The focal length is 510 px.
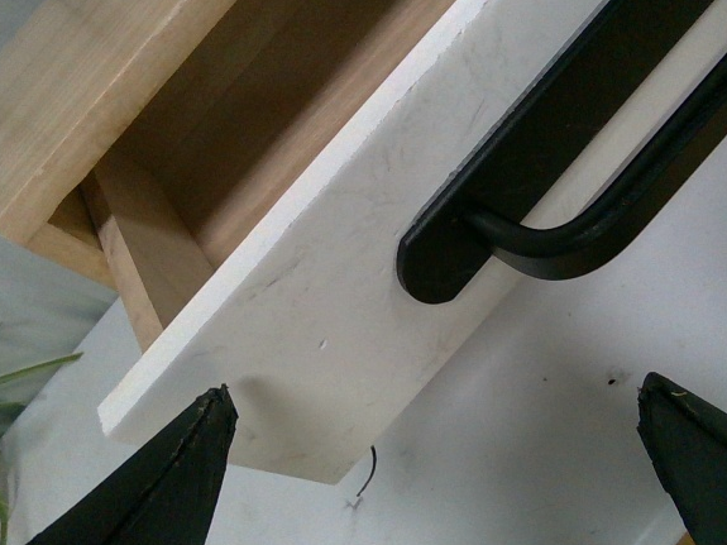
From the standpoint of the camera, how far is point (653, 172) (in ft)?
0.297

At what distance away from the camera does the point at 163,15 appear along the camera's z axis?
6.10 inches

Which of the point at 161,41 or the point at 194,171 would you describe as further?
the point at 194,171

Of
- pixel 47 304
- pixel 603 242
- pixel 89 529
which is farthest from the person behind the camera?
pixel 47 304

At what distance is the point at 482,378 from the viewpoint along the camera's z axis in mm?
261

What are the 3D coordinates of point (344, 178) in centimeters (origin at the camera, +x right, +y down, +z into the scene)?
(-0.3, -1.7, 9.4)

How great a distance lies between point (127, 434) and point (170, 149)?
0.720 ft

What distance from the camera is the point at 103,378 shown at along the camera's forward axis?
17.95 inches

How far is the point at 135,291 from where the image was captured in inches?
5.80

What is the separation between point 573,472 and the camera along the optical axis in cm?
21.7

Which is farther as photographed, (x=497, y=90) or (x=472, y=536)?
(x=472, y=536)

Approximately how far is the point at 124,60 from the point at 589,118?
0.445ft

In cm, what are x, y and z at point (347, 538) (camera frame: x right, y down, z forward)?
(-0.8, 13.7, 26.0)

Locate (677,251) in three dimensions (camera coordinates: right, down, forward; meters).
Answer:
(0.151, -0.010, 0.238)

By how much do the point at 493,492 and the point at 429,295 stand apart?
158 millimetres

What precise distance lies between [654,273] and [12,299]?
1.645 ft

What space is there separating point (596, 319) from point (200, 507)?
21.3cm

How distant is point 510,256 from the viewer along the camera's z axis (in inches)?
3.94

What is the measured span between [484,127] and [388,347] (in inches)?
2.20

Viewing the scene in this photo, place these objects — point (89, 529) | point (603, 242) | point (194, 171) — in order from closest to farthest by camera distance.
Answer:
point (89, 529) < point (603, 242) < point (194, 171)

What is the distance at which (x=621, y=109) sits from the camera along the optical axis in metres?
0.115

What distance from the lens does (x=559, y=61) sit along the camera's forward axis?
0.335ft

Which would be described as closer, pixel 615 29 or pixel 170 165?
pixel 615 29
